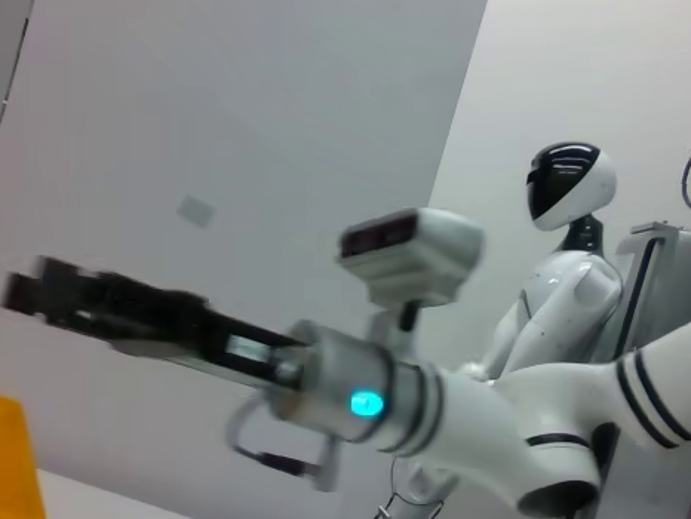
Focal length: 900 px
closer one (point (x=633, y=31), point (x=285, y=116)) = point (x=285, y=116)
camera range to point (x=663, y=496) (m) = 1.9
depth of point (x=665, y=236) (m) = 1.9
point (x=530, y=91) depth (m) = 2.4
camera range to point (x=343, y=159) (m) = 0.8
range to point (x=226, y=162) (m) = 0.8
